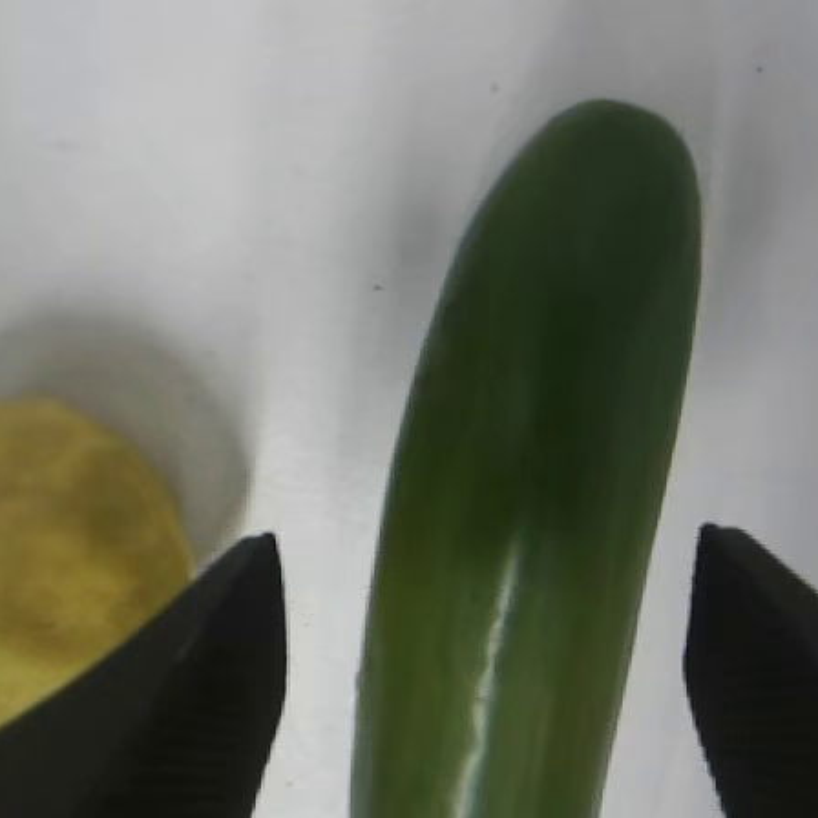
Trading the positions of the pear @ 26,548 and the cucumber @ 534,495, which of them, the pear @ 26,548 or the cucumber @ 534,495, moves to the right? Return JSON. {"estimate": "the pear"}
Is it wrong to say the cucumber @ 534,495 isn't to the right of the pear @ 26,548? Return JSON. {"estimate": "yes"}
